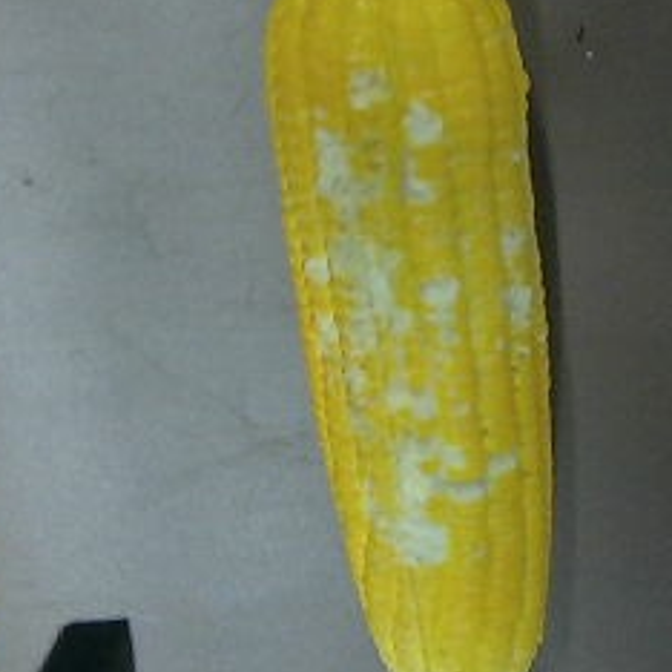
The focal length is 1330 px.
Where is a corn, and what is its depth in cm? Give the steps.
Position in the image: (406, 343)
Edge pixels: (312, 376), (551, 344)
Apparent size = √((551 − 312)² + (376 − 344)²) = 241 px
Real size ≈ 4.7 cm
Depth = focal length × real size / apparent size = 1330 × 4.7 / 241 = 25.9 cm
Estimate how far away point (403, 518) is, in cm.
25.7
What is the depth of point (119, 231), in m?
0.283
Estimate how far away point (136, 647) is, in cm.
30.7
